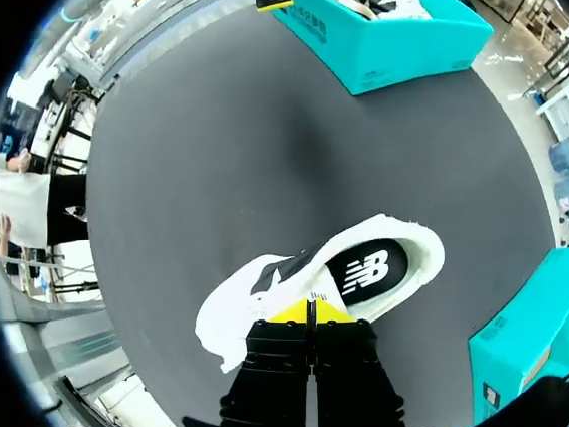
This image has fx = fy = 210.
(1) The spot at pixel (364,43) or the spot at pixel (317,117), farther from camera?
Solution: the spot at pixel (317,117)
(2) When you look at this photo, can you tell me which of the two, the spot at pixel (446,202) or the spot at pixel (370,44), is positioned farther away from the camera that took it?
Solution: the spot at pixel (446,202)
(3) Could you estimate how far the spot at pixel (356,79) is from the camera?
Solution: roughly 0.235 metres
(4) Which one's further back, the spot at pixel (481,262) or the spot at pixel (227,99)?
Solution: the spot at pixel (227,99)
